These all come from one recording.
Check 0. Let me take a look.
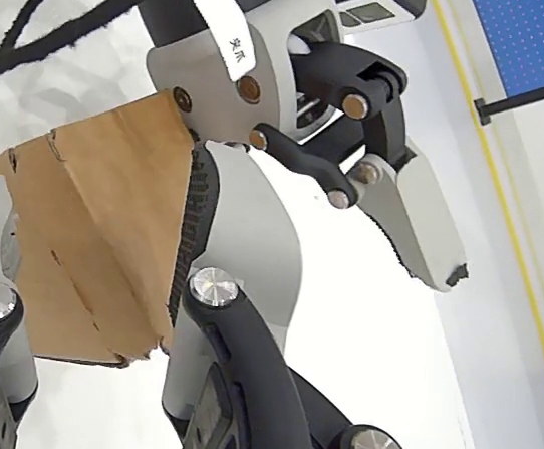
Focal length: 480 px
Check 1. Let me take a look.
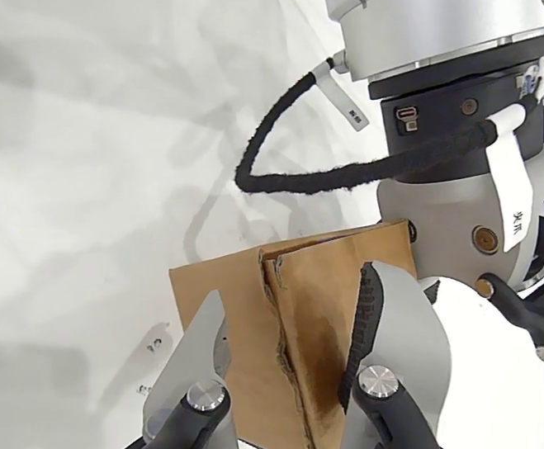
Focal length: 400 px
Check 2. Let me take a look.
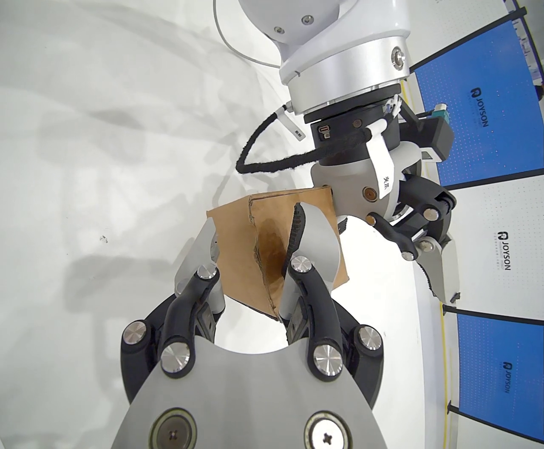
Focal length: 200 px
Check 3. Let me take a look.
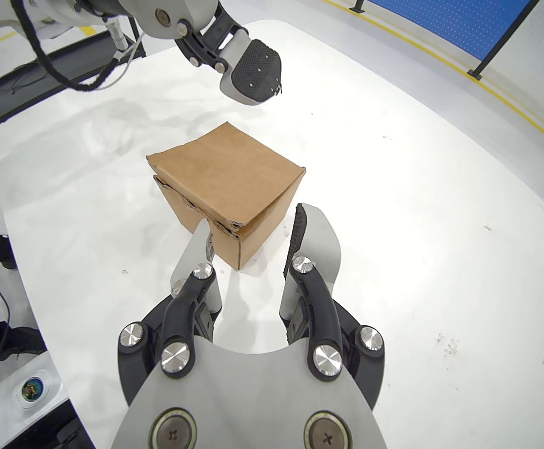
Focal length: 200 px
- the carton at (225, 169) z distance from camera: 0.13 m
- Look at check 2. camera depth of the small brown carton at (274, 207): 0.13 m
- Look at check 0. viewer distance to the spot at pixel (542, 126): 2.66 m
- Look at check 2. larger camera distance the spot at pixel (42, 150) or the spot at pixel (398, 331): the spot at pixel (398, 331)
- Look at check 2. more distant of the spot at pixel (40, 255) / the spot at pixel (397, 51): the spot at pixel (40, 255)
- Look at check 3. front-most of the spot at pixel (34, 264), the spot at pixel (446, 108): the spot at pixel (34, 264)
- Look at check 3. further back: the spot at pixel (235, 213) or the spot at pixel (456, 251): the spot at pixel (456, 251)
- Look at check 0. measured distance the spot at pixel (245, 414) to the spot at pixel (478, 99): 2.97 m
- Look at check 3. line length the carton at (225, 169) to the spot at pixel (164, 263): 0.12 m
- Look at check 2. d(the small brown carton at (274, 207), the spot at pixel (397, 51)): 0.11 m
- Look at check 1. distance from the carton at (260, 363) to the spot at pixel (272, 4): 0.21 m
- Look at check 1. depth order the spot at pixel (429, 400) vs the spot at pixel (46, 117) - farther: the spot at pixel (46, 117)
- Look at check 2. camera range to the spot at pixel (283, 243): 0.13 m
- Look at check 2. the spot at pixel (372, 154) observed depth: 0.09 m
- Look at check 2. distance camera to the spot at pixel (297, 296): 0.08 m
